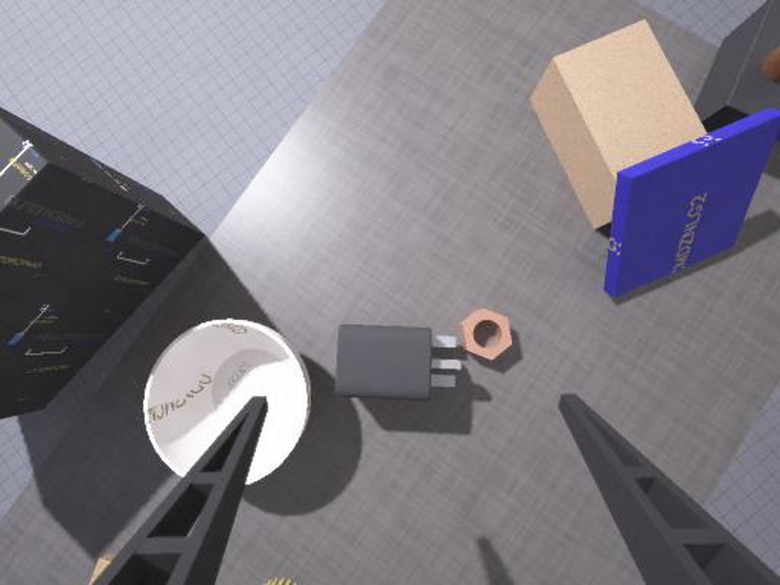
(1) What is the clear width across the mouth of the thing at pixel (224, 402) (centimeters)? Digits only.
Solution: 7.9
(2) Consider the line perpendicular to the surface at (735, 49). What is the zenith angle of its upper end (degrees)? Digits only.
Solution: 90
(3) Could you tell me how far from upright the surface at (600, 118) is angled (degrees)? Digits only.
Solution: 90
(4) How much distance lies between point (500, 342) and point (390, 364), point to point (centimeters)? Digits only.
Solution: 6.7
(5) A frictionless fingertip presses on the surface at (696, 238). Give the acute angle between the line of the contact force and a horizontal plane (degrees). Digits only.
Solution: 45
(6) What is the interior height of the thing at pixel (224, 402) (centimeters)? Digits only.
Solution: 3.3
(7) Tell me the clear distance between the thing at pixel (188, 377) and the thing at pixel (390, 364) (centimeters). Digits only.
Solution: 1.4
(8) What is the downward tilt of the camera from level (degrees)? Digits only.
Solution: 84
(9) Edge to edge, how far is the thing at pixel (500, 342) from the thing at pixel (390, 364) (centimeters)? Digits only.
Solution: 0.5
